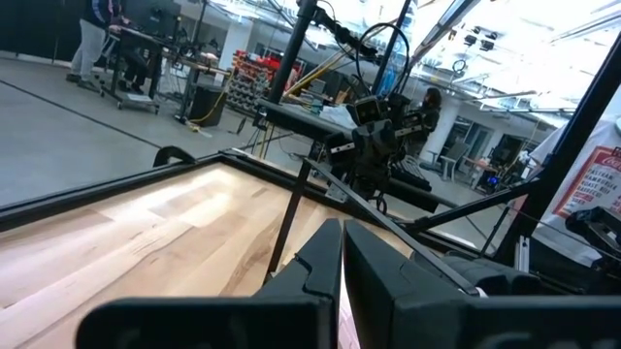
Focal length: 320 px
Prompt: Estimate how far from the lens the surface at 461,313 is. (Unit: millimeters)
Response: 37 millimeters.

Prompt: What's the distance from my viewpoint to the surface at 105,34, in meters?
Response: 3.514 meters.

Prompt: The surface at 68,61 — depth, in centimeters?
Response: 368.5 centimeters.

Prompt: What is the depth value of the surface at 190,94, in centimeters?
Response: 363.7 centimeters.

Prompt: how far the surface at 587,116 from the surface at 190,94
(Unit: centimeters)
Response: 370.5 centimeters.

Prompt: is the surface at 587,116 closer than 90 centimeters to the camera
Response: Yes.

